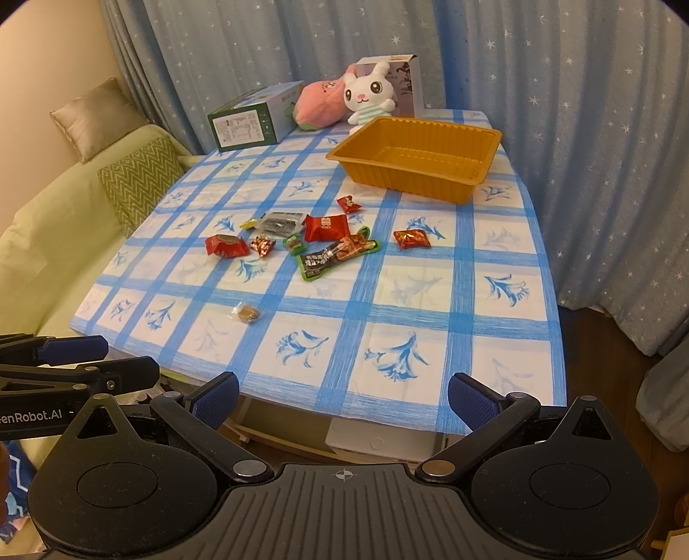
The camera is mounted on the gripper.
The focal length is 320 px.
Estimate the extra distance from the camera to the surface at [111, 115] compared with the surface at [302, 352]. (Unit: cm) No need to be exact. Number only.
79
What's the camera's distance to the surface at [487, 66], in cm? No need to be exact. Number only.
67
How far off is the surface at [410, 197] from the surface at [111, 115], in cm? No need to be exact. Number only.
165
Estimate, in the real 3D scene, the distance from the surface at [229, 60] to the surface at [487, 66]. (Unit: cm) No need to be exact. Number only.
100
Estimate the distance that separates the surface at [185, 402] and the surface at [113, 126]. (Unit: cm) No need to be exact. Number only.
181
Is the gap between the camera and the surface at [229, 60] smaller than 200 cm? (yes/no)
yes
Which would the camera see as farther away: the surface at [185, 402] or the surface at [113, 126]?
surface at [113, 126]
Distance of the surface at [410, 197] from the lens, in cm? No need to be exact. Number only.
52
